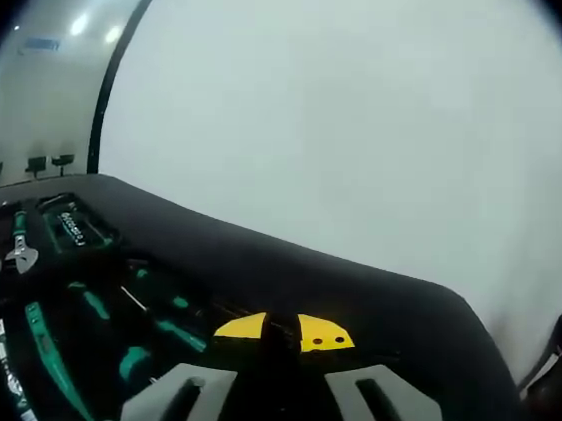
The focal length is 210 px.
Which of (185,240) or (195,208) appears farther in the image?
(195,208)

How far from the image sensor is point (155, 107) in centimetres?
46.0

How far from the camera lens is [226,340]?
0.078m

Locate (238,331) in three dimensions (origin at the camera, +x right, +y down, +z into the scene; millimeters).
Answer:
(-20, 57, 87)

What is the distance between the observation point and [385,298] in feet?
0.719

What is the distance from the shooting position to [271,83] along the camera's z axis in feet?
1.136

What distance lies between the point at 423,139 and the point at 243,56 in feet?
1.253

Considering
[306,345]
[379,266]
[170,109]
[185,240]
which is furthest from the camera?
[170,109]

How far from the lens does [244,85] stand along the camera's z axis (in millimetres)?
364

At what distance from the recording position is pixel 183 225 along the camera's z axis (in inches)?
12.66

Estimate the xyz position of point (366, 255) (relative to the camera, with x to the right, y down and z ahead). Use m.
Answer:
(0.148, 0.077, 0.339)

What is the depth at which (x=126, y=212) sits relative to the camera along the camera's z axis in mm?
294

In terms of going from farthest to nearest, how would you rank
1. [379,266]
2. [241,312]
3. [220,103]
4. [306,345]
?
[220,103] → [379,266] → [241,312] → [306,345]

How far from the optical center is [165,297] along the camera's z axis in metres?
0.137

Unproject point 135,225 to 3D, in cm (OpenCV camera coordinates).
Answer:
(-20.9, 2.0, 25.2)

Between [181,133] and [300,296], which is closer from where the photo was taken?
[300,296]

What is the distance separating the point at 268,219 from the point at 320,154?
5.94 inches

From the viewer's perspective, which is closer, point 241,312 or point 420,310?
point 241,312

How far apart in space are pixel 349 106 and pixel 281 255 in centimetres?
26.4

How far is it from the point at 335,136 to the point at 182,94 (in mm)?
379

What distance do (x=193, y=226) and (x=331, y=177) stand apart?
9.57 inches

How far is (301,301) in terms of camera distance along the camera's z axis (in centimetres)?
18.7

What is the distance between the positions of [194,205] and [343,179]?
0.322 m
